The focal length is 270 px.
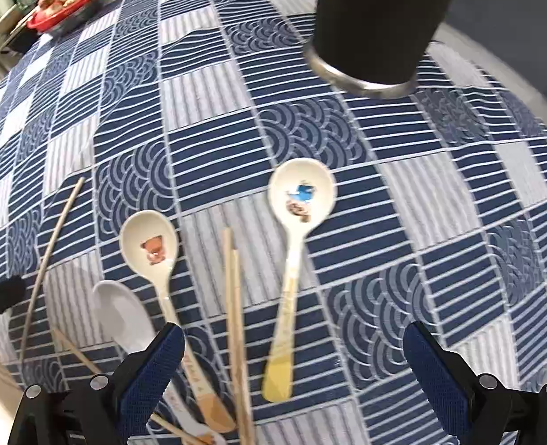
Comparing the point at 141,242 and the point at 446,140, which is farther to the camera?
the point at 446,140

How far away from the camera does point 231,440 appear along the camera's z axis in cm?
13.5

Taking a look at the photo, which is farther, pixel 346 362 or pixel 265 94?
pixel 265 94

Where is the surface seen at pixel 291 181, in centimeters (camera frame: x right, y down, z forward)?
(1.2, -2.7, 17.8)

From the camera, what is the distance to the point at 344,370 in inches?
5.83

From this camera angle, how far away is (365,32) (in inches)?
6.24

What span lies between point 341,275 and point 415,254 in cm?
5.7

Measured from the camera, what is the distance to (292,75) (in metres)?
0.22

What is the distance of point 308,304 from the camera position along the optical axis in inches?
6.37

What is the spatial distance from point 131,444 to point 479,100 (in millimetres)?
465

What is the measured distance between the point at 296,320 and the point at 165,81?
242 millimetres

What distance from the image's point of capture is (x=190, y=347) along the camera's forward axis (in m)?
0.15

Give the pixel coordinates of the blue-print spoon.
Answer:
(301, 195)

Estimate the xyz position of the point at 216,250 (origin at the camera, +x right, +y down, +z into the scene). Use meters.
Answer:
(-0.037, 0.018, 0.174)

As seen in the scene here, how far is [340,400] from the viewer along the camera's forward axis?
0.465ft

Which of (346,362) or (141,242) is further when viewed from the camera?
(141,242)

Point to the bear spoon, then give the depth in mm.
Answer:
(149,246), 172 mm

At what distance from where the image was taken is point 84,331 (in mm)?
159

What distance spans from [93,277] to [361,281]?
0.640ft

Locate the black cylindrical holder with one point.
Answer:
(381,16)
